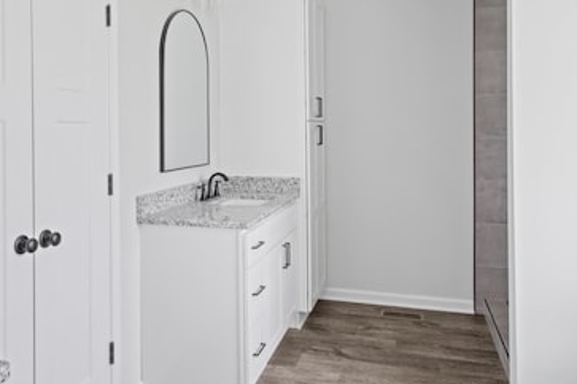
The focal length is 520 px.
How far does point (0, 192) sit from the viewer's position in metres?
1.66

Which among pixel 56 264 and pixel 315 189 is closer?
pixel 56 264

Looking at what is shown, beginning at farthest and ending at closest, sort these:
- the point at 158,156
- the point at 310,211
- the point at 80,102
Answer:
the point at 310,211 > the point at 158,156 > the point at 80,102

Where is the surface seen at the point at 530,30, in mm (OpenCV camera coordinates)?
(961, -649, 2087)

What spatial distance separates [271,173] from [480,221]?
1536mm

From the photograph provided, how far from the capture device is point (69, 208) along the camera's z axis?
2.00 metres

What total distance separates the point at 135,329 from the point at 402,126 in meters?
2.37

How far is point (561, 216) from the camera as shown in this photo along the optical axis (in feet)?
7.05

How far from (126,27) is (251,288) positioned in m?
1.38

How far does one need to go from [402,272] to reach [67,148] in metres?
2.77

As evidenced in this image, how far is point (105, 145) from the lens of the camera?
2.20 m

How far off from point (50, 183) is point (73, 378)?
783 mm

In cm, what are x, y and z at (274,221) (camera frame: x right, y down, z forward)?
(-8, 15, 291)

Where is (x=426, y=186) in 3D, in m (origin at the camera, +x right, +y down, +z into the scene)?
(1.00, -0.05, 3.90)

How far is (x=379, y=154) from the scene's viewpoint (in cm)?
397

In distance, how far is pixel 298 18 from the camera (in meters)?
3.33

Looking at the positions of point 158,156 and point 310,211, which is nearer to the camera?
point 158,156

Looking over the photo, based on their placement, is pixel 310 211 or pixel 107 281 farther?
pixel 310 211

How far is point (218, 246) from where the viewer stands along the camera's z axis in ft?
8.08

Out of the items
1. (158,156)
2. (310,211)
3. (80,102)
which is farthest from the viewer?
(310,211)

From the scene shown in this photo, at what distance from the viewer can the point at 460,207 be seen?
386 centimetres

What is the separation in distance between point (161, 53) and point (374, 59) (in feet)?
5.98

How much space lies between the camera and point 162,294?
255 centimetres
